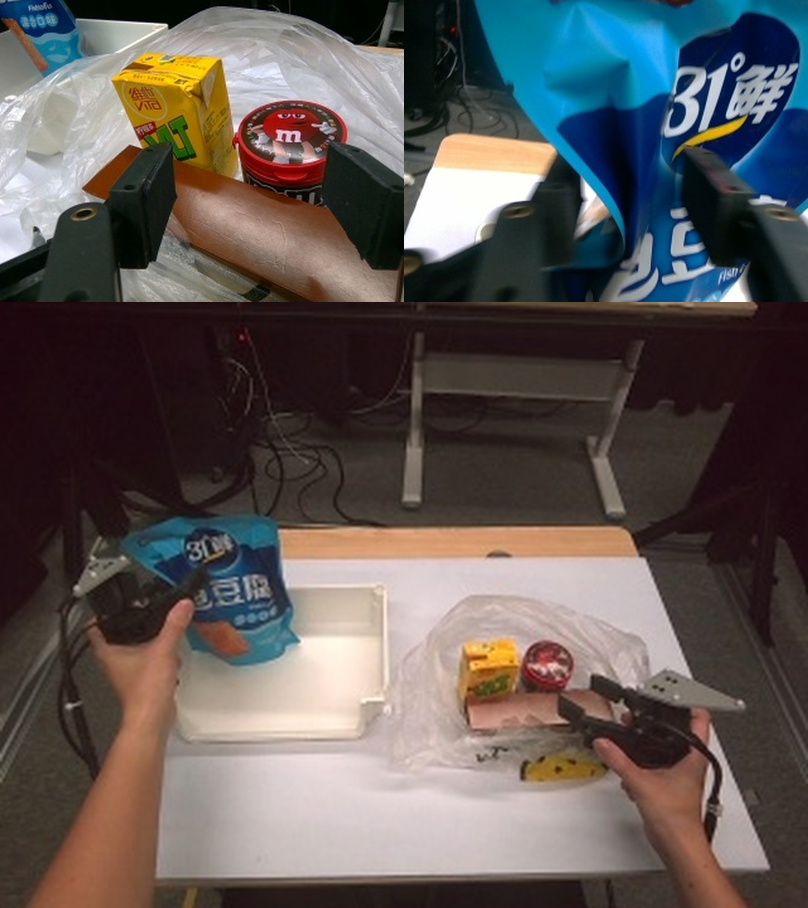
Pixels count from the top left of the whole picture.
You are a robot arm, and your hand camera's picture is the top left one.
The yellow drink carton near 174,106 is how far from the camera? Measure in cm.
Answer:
17.1 cm
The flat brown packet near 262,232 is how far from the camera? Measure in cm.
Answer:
13.6 cm
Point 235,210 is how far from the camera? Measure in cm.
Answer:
14.9 cm
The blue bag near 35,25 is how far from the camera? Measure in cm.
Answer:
38.8 cm
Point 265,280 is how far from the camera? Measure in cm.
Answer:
12.1 cm
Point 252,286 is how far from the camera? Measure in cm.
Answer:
12.7 cm
